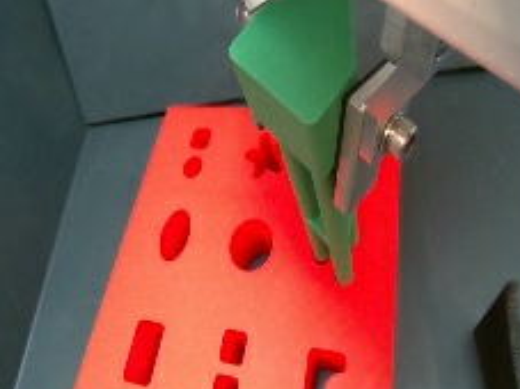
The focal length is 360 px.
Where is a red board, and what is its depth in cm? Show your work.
Location: (202, 351)
Edge pixels: (119, 254), (392, 339)
Size in the image = √((392 - 119)² + (339 - 254)²) = 286 px
True size ≈ 22.8 cm
Distance = focal length · true size / size in the image = 360 · 22.8 / 286 = 28.7 cm
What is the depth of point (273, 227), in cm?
29.1
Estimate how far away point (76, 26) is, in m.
0.41
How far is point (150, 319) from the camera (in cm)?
27.9
